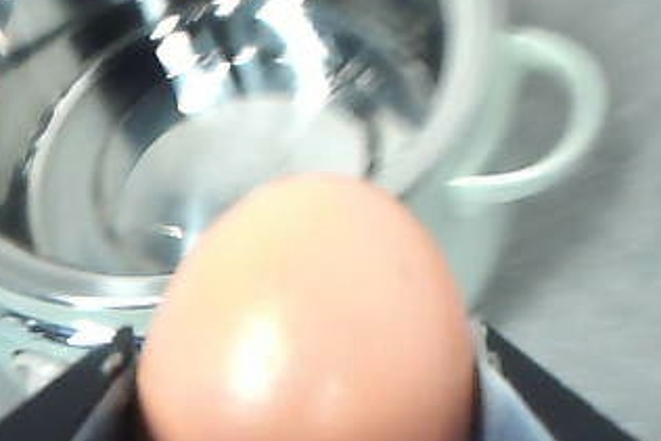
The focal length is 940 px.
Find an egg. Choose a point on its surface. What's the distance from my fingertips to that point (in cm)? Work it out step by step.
Where the fingertips would meet: at (302, 349), depth ≈ 13.4 cm
Egg: at (308, 385), depth ≈ 9.9 cm
Ahead = object depth − fingertip depth = 9.9 − 13.4 = -3.5 cm
Right of the fingertips ≈ 0.1 cm
Down from the fingertips ≈ -0.3 cm
Straight-line distance = √(ahead² + right² + down²) = √((-3.5)² + 0.1² + (-0.3)²) = 3.5 cm
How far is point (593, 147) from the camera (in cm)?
45.4
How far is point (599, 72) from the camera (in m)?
0.479
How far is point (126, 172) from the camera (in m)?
0.460
